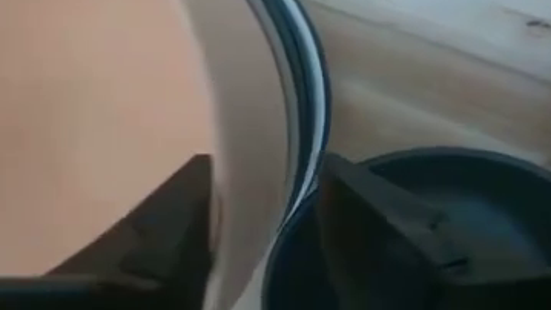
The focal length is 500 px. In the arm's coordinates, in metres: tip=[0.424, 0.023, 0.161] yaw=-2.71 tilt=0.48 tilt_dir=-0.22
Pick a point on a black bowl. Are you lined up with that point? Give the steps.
Black bowl: pixel (522, 212)
Spot straight below the gripper: (358, 96)
Gap right in the picture ≈ 0.077 m
Gap up in the picture ≈ -0.049 m
Picture right, in the arm's axes = (cos(yaw), sin(yaw)) = (cos(-2.71), sin(-2.71)) = (-0.908, -0.418)
Picture up, in the arm's axes = (-sin(yaw), cos(yaw)) = (0.418, -0.908)
Move = gap right · picture right + gap up · picture up = 0.077 · (-0.908, -0.418) + (-0.049) · (0.418, -0.908) = (-0.090, 0.012) m
New position = tip + move = (0.424, 0.023) + (-0.090, 0.012) = (0.334, 0.035) m
Distance to move = √((-0.090)² + 0.012²) = 0.091 m
Lined up (within 0.02 m)? 0.091 ≥ 0.02, so no
